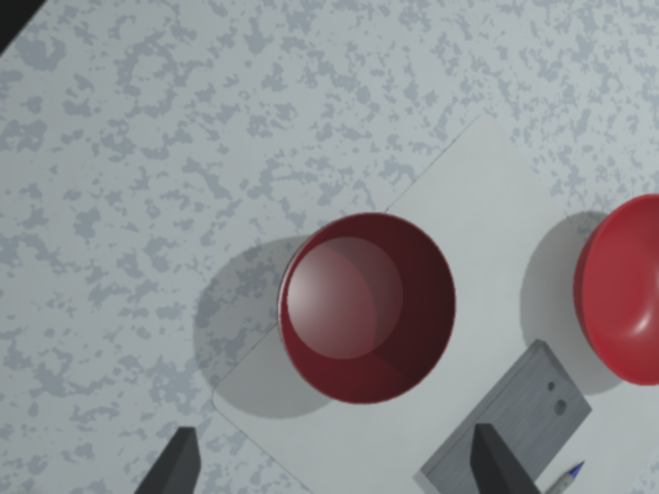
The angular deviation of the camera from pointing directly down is 17 deg.
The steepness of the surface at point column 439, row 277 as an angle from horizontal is 81 deg.
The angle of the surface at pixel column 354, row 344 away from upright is 90 deg.
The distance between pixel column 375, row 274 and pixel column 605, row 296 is 19.5 cm.
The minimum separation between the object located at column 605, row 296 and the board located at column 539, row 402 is 2.3 cm.
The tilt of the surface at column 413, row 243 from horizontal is 76 deg.
